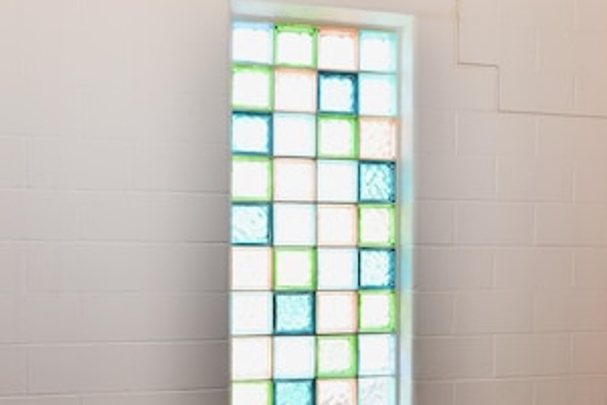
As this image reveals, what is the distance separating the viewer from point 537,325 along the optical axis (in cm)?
256

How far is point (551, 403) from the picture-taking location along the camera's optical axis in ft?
8.32

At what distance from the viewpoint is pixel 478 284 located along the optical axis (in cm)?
252

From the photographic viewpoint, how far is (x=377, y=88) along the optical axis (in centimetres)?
267

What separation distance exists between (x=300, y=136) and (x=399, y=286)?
2.51 feet

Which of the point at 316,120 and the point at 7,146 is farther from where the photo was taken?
the point at 316,120

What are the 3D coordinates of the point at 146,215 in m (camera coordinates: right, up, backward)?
(-0.60, -0.06, -2.25)

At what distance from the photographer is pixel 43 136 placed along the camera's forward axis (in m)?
2.21

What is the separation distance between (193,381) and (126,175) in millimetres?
831

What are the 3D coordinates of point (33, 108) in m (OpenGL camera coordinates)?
(-1.00, 0.34, -2.21)

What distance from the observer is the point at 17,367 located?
2.08 meters

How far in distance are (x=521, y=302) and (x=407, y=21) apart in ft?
4.23

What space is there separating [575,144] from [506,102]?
373 millimetres

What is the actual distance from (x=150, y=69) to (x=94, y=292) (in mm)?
872

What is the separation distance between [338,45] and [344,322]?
1.19 meters

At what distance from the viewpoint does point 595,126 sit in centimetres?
273

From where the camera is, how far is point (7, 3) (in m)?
2.23

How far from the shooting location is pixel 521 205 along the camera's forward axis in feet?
8.55

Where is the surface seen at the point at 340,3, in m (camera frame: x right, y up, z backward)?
(0.15, 0.79, -2.53)

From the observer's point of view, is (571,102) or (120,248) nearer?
(120,248)
